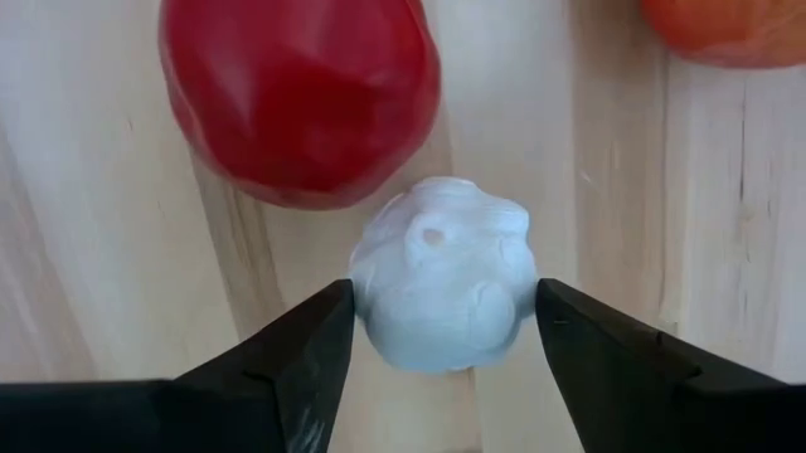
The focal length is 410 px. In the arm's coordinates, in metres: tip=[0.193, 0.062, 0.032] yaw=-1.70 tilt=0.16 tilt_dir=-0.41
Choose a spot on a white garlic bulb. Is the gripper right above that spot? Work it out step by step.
White garlic bulb: pixel (443, 292)
Spot straight below the gripper: (450, 298)
Error right in the image ≈ -0.003 m
Error up in the image ≈ 0.005 m
Image right, in the arm's axes = (cos(yaw), sin(yaw)) = (cos(-1.70), sin(-1.70)) = (-0.129, -0.992)
Image up, in the arm's axes = (-sin(yaw), cos(yaw)) = (0.992, -0.129)
Move = error right * image right + error up * image up = -0.003 * (-0.129, -0.992) + 0.005 * (0.992, -0.129) = (0.005, 0.002) m
New position = tip + move = (0.193, 0.062) + (0.005, 0.002) = (0.198, 0.064) m
Distance to move = sqrt(0.005^2 + 0.002^2) = 0.005 m
Lined up (within 0.02 m)? 0.005 < 0.02, so yes
